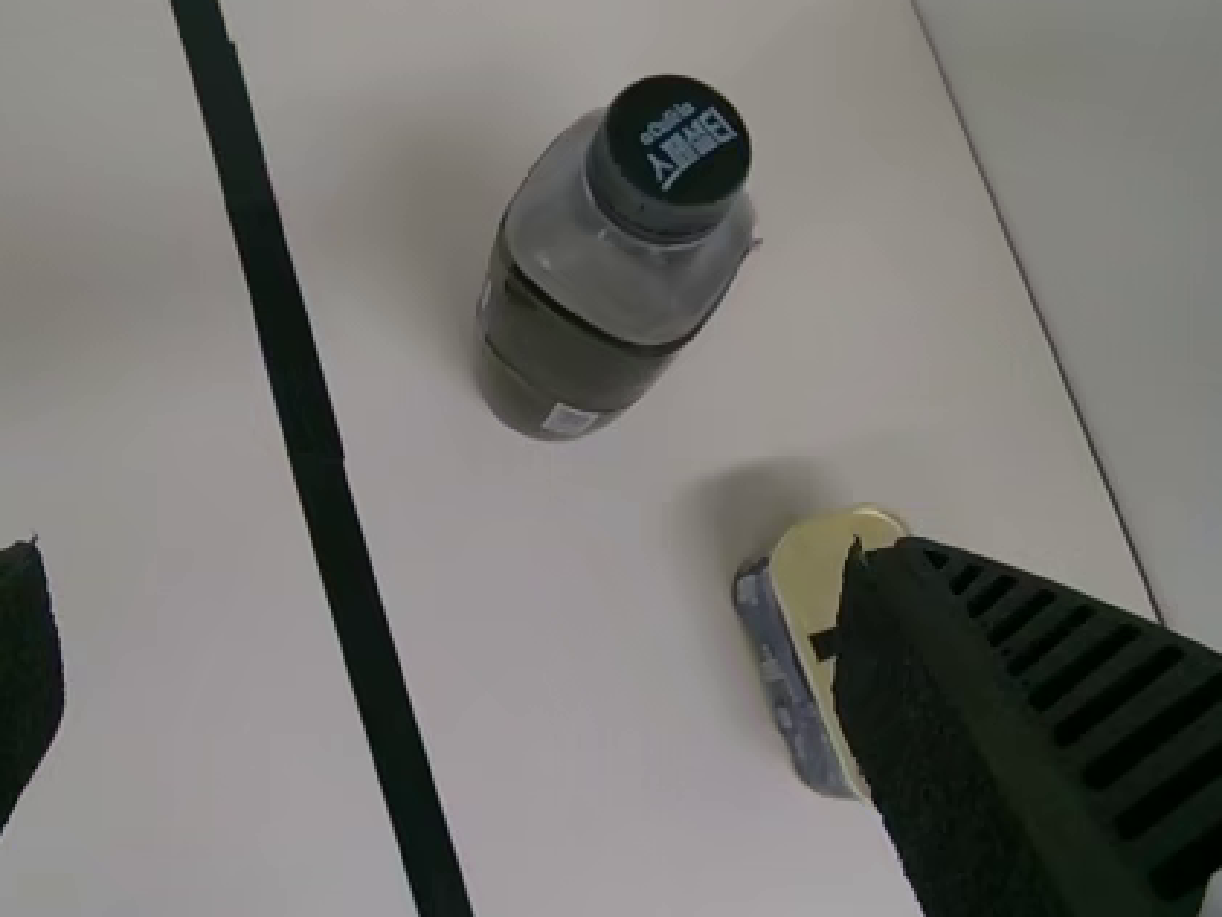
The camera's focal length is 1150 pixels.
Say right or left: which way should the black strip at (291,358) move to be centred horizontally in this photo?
right
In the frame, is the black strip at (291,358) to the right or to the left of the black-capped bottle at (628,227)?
left
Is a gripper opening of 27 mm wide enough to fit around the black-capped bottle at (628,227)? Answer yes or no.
no
